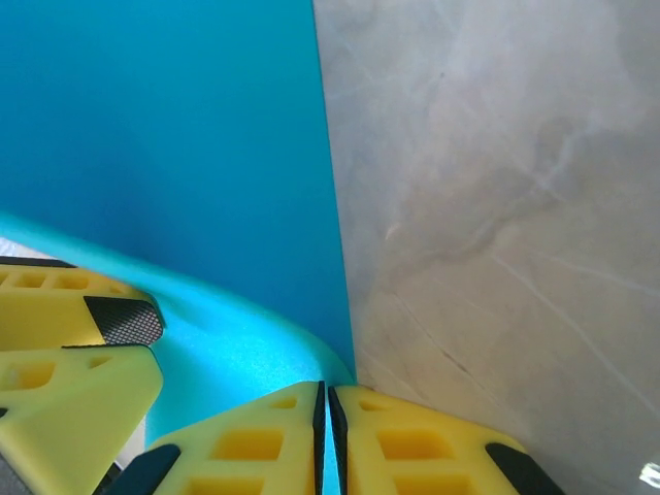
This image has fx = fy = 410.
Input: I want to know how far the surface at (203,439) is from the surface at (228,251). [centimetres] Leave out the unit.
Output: 3.7
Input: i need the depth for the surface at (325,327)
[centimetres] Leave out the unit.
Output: 8.0
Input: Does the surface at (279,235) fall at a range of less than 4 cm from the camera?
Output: Nope.
